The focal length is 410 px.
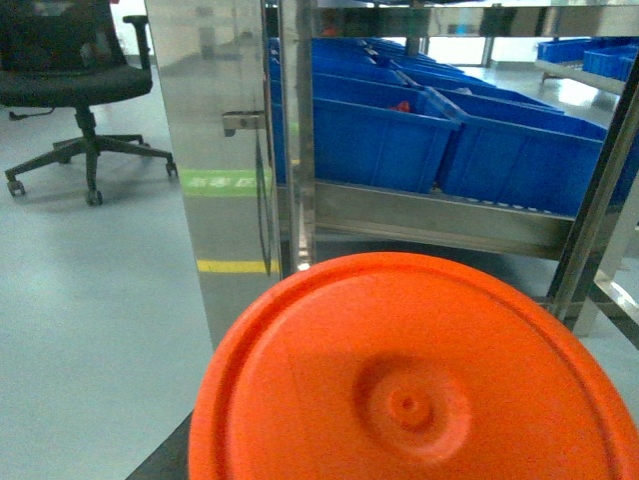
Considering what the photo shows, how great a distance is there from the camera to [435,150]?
818 mm

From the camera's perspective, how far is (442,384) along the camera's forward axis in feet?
0.256

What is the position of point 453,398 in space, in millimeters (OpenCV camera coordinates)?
(24, 29, 77)

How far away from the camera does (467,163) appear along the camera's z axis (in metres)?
0.841

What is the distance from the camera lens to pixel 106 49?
1.705 meters

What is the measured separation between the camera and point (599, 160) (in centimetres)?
75.2

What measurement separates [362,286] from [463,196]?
33.88 inches

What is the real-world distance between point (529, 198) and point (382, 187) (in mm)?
336

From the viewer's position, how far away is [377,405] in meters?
0.075

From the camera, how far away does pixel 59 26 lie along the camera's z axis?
159.7 cm

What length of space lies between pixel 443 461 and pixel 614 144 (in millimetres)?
853

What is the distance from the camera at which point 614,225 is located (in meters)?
0.729

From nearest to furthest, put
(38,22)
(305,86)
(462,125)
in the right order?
(305,86) → (462,125) → (38,22)

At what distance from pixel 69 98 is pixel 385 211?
1209mm

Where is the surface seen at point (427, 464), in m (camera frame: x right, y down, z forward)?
(0.018, 0.038, 0.069)

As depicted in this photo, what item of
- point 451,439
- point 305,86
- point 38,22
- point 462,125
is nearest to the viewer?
point 451,439

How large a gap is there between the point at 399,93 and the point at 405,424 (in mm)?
1099

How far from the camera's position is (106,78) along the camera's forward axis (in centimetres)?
143.2

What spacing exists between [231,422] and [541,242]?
95.5cm

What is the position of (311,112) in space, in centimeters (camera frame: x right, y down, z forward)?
(-2.6, -22.3, 65.4)

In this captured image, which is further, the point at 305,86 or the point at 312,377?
the point at 305,86

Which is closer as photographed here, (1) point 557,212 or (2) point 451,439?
(2) point 451,439
